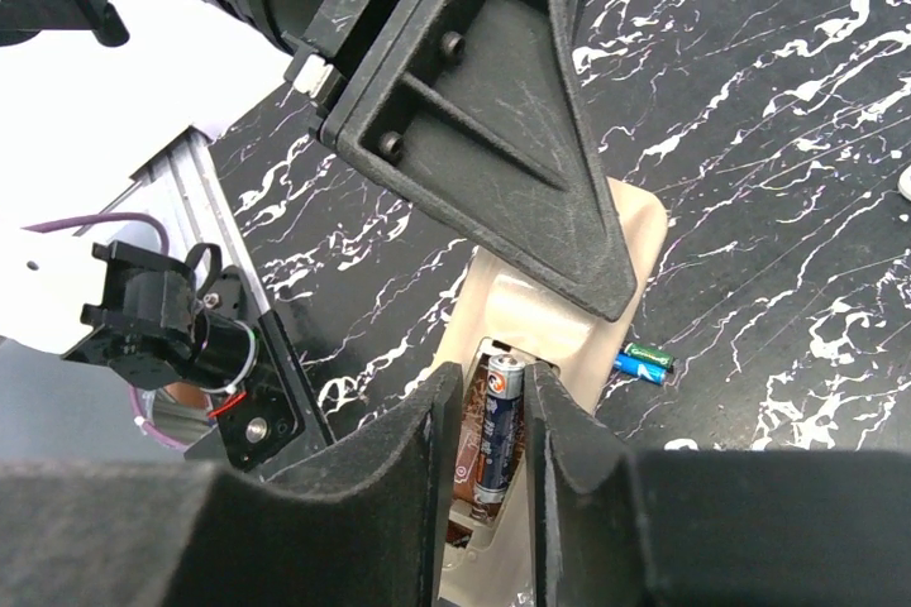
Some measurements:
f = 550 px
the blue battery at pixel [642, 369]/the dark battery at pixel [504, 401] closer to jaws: the dark battery
